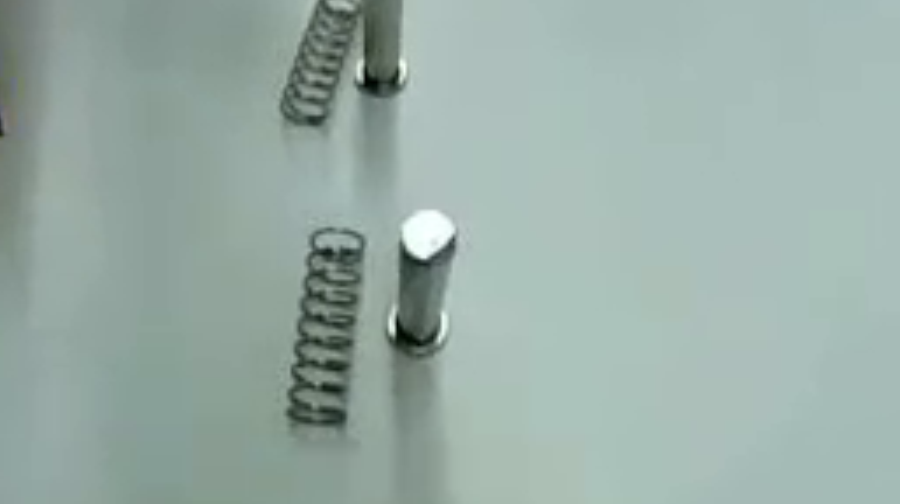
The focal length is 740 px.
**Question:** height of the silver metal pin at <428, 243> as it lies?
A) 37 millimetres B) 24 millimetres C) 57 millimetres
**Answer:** C

